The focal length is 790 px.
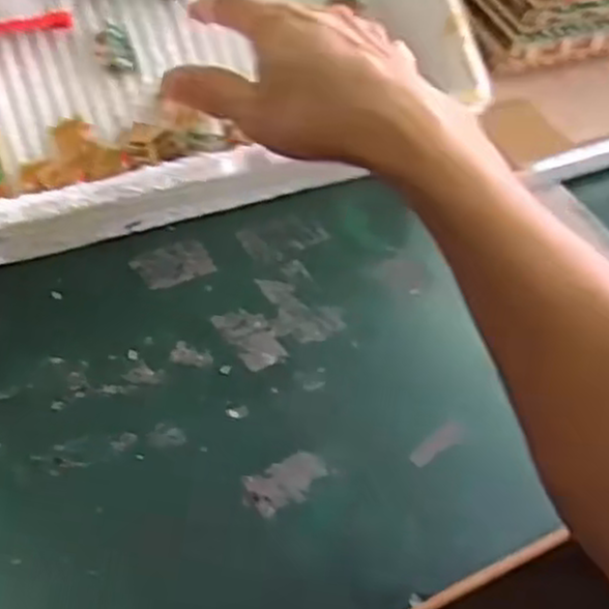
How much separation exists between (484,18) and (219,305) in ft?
0.963

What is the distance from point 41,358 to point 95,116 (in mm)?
161

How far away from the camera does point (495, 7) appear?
60.2 centimetres

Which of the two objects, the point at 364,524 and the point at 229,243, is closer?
the point at 364,524

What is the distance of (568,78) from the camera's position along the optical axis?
24.76 inches

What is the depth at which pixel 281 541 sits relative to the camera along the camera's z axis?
38.8 cm

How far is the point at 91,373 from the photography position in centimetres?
42.5

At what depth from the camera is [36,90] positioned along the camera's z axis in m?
0.480

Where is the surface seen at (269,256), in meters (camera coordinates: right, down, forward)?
(-0.025, -0.028, 0.507)

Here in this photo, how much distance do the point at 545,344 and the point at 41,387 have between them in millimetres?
250

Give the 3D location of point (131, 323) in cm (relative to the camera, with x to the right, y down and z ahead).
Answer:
(-10.2, 1.1, 45.1)

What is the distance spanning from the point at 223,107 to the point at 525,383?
19.0 cm

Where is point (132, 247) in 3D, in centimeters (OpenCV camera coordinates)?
(-10.7, -3.5, 48.1)

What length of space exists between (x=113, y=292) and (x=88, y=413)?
8.4 centimetres

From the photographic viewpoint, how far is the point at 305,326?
47.4 centimetres

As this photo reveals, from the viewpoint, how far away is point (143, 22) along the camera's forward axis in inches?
20.47

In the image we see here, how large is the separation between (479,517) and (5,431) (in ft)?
0.824

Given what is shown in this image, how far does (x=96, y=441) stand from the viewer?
0.398 metres

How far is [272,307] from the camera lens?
1.568ft
